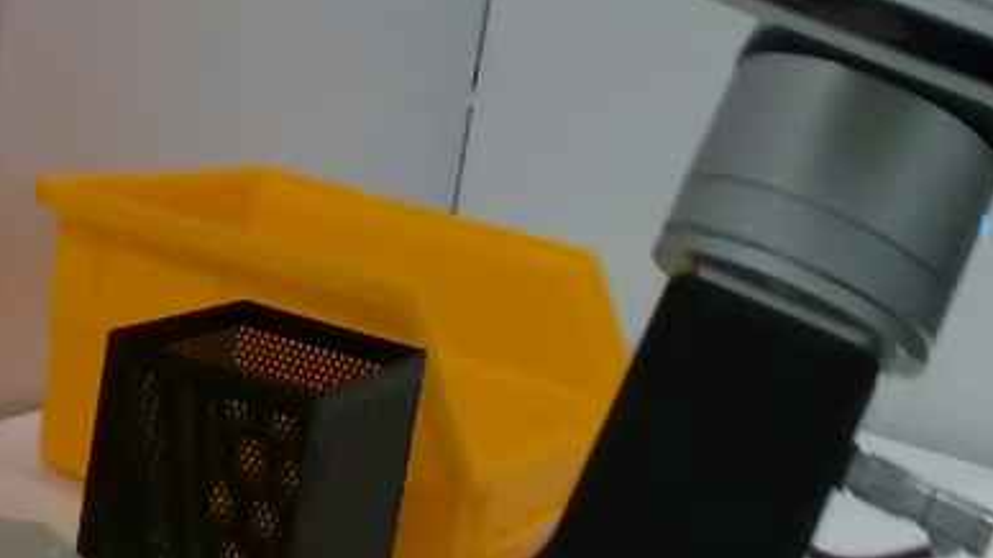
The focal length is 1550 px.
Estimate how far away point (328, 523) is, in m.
0.459
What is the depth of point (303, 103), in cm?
86.1
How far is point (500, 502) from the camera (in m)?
0.555
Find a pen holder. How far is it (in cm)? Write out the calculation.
Location: (246, 554)
Edge pixels: (84, 501), (391, 554)
Apparent size = sqrt((391 - 84)^2 + (554 - 501)^2) = 312 px
Real size: about 9.7 cm
Depth = focal length * real size / apparent size = 1550 * 9.7 / 312 = 48.2 cm
